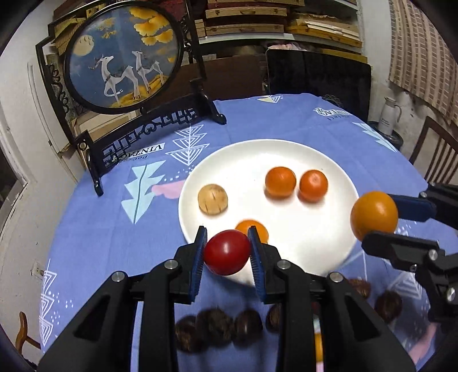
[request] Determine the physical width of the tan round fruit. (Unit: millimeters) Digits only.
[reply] 40
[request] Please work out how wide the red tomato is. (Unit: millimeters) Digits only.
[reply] 29
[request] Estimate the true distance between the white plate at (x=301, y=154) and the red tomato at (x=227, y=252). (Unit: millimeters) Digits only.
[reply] 256
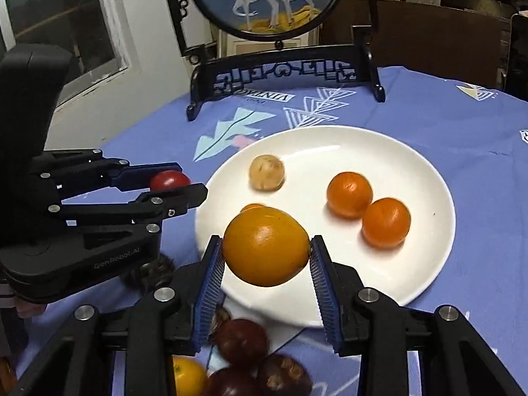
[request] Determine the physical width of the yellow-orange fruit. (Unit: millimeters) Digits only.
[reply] 37
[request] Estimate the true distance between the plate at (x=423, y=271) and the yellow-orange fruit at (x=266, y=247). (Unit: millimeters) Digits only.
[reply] 153
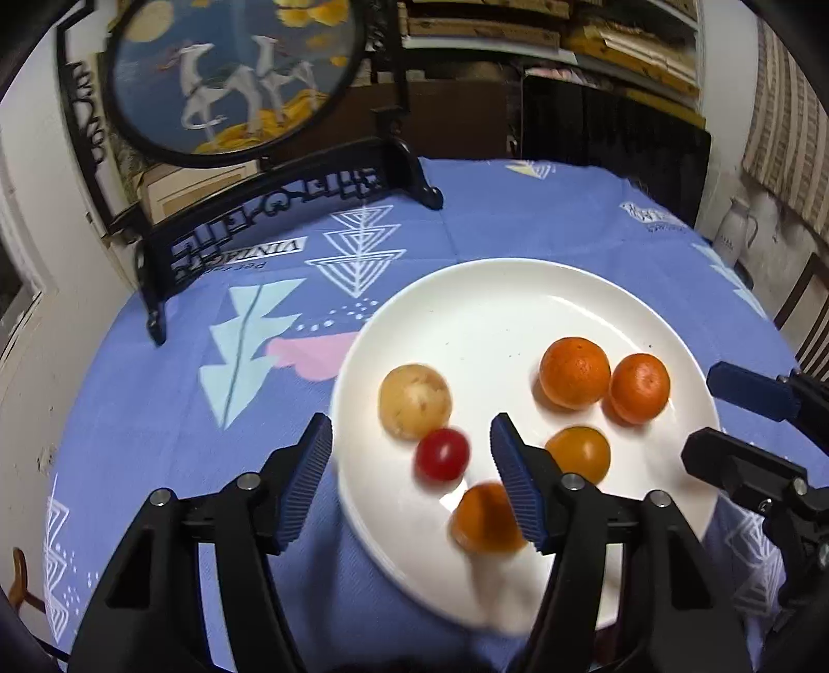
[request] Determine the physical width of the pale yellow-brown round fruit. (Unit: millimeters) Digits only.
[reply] 40
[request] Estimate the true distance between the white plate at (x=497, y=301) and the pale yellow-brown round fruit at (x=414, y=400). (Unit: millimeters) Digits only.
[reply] 119
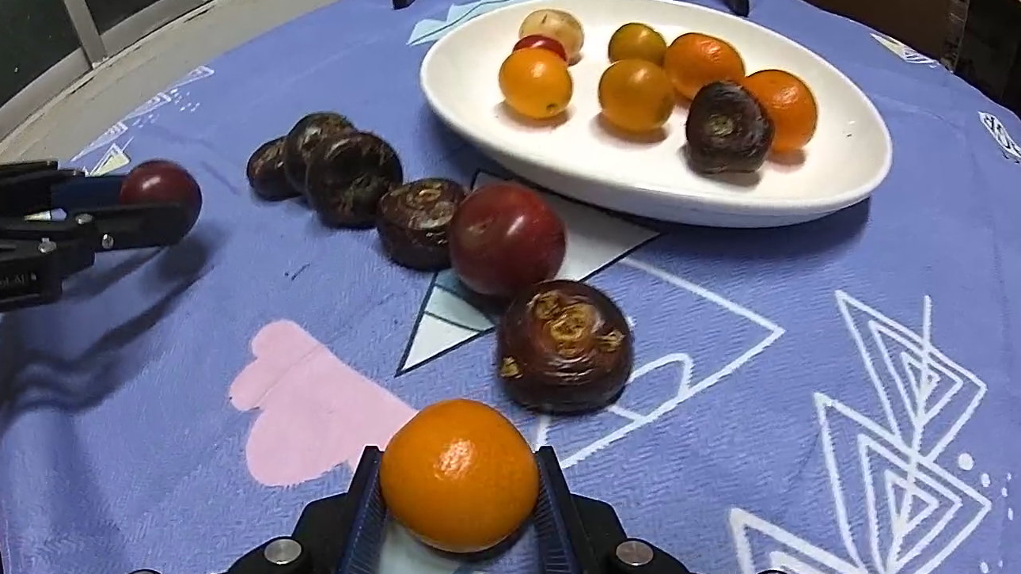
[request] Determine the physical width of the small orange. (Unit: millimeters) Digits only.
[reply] 33
